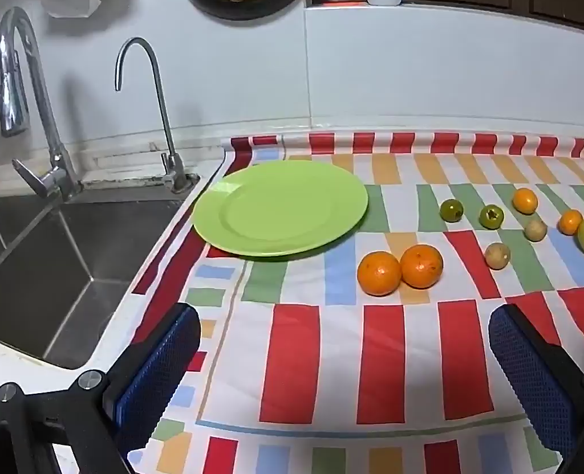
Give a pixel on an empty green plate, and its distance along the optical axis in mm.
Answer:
(280, 210), 445 mm

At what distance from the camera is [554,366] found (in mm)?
61

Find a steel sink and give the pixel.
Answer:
[29, 270]

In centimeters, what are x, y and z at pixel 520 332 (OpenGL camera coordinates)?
(6.0, -2.8, -7.7)

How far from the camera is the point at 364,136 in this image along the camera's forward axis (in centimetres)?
54.9

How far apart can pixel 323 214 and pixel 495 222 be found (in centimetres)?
21.0

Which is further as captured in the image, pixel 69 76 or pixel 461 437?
pixel 69 76

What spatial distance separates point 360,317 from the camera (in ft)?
0.977

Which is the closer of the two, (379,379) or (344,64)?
(379,379)

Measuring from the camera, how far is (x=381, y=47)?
479mm

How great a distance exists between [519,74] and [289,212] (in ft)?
1.504

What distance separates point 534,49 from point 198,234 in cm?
60.8

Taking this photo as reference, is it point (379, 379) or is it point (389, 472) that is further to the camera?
point (379, 379)

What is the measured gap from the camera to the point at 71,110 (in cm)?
61.2

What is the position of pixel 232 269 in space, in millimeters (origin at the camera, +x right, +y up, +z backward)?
(-63, -35, -371)

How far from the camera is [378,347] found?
0.269 meters

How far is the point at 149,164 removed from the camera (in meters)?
0.639

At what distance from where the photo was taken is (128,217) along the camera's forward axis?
0.580 meters

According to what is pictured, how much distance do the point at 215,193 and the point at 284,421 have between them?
0.325m
